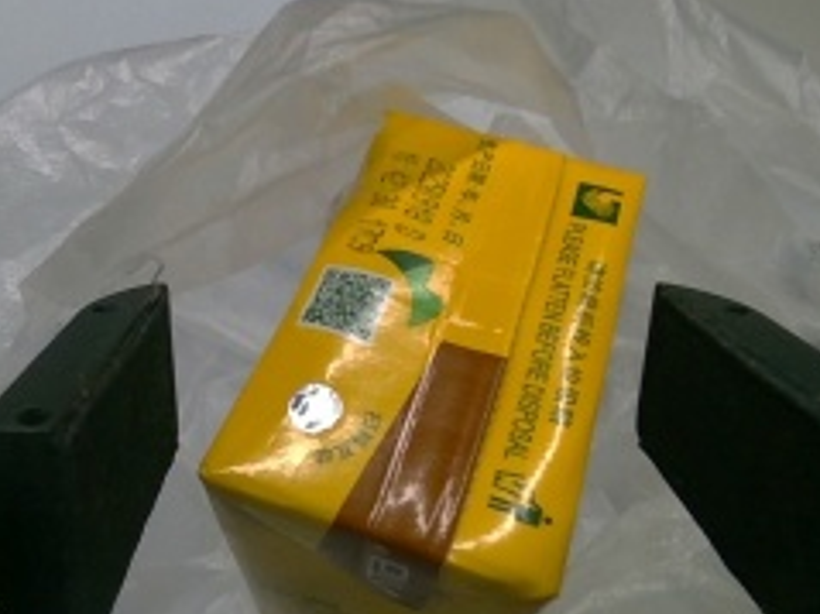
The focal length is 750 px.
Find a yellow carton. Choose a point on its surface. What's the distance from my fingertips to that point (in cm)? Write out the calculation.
Where the fingertips would meet: at (393, 341), depth ≈ 11.4 cm
Yellow carton: at (440, 396), depth ≈ 8.6 cm
Forward = object depth − fingertip depth = 8.6 − 11.4 = -2.8 cm
Right of the fingertips ≈ 0.3 cm
Down from the fingertips ≈ 0.5 cm
Total distance = √(forward² + right² + down²) = √((-2.8)² + 0.3² + 0.5²) = 2.9 cm
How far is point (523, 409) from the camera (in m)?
0.085
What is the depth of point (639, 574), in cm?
16.8
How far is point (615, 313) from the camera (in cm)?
9.4
